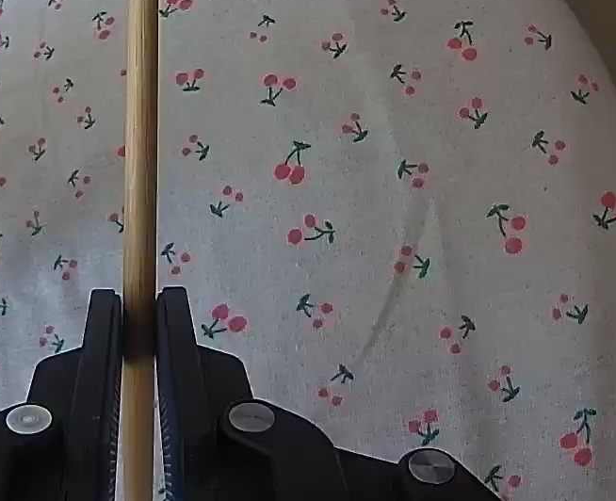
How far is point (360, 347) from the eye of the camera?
0.20 m

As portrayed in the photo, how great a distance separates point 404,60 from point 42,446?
19.8 centimetres

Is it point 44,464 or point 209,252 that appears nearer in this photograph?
point 44,464

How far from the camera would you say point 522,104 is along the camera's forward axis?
0.21 metres

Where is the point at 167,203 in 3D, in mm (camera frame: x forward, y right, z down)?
(234, -58, -19)

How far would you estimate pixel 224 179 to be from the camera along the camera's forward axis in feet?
0.76

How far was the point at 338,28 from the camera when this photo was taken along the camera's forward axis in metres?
0.23

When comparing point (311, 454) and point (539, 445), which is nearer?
point (311, 454)

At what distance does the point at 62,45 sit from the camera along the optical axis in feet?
0.88

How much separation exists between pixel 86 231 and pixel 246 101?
9.0 centimetres

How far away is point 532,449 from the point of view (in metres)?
0.18

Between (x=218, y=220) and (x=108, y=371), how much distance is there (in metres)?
0.14

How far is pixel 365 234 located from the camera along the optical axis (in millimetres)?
213

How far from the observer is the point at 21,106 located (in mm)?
265

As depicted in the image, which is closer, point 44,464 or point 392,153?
point 44,464

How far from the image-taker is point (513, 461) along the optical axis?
7.07 inches

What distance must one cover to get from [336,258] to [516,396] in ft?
0.27

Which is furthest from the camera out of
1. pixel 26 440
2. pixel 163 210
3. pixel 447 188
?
pixel 163 210

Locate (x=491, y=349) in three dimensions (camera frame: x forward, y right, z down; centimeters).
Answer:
(19.2, 6.4, 3.5)

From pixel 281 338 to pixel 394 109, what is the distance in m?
0.10

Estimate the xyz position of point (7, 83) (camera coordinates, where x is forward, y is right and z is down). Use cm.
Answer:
(27.1, -15.9, -8.9)

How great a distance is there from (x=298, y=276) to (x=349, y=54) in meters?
0.09

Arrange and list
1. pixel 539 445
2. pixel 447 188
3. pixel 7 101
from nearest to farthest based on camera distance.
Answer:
pixel 539 445 → pixel 447 188 → pixel 7 101
